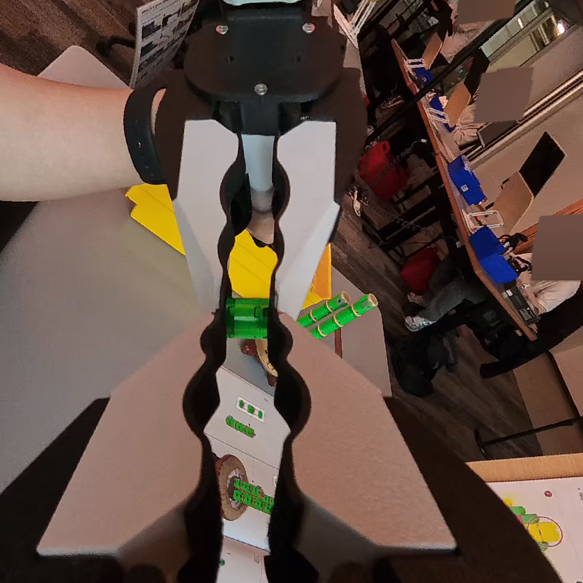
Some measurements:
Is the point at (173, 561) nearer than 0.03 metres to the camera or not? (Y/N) N.
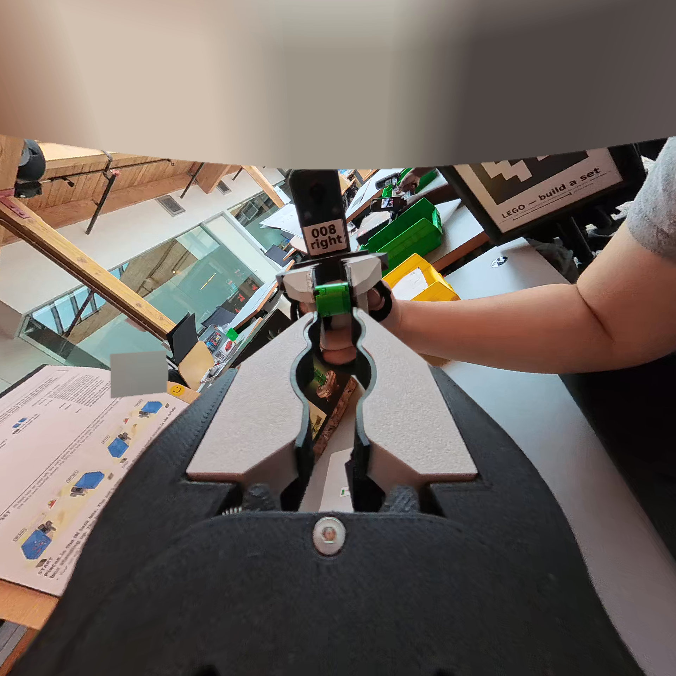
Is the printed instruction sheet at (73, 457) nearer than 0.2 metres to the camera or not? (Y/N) N.
